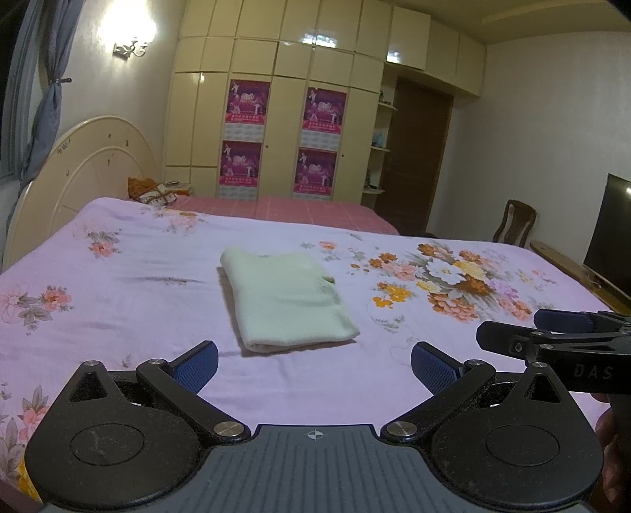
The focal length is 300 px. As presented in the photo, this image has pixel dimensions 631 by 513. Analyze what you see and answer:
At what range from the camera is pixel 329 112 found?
264.5 centimetres

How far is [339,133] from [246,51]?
128.8cm

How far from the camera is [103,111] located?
122.8 centimetres

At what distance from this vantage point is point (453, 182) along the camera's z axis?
3.43 metres

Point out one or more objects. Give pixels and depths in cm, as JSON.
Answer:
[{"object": "floral bedspread", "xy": [118, 316], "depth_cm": 41.0}]

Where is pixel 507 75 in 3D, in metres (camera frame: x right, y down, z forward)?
(2.074, -2.115, 2.168)

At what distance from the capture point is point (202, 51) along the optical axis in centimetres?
211.3

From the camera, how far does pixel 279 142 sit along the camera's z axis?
2.71m

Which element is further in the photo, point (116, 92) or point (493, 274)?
point (116, 92)

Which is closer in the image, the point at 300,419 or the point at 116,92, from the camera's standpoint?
the point at 300,419

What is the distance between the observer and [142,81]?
5.314 ft

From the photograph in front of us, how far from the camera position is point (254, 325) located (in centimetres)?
41.9

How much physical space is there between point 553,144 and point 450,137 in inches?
68.07

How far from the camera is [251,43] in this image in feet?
7.11

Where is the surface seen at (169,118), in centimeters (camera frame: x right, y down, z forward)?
(-145.8, -149.2, 236.6)

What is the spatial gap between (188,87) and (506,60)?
11.136ft

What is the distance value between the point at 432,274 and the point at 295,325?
0.43 m

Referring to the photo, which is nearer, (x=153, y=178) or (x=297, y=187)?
(x=153, y=178)
